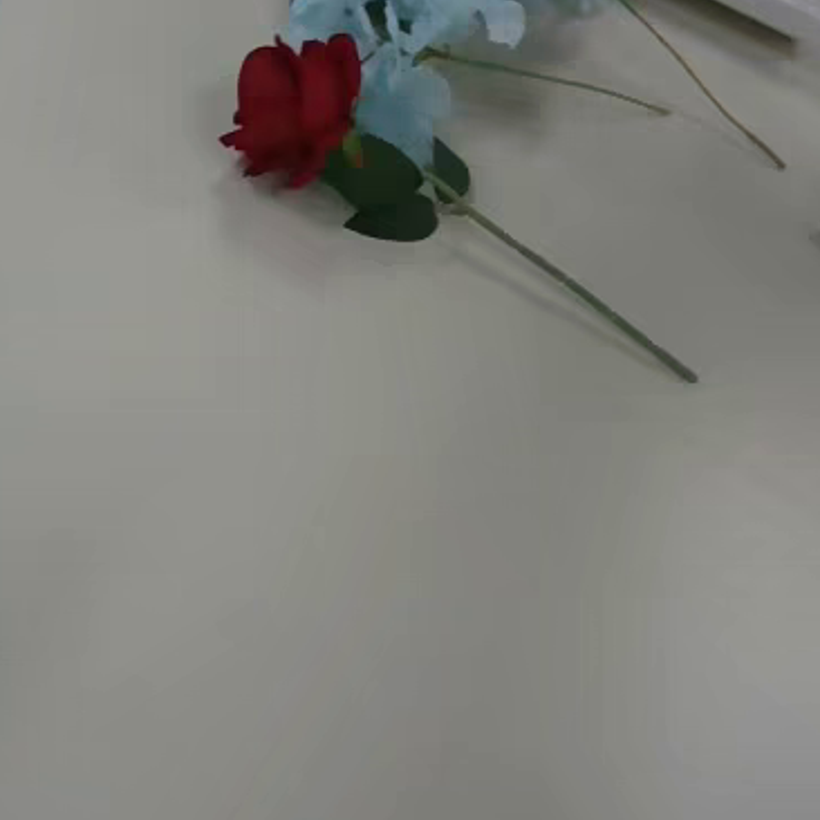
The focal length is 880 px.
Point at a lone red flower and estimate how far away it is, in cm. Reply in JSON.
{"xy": [299, 106], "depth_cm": 46.5}
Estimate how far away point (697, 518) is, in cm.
46.8
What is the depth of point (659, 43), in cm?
68.7
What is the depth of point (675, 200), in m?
0.594
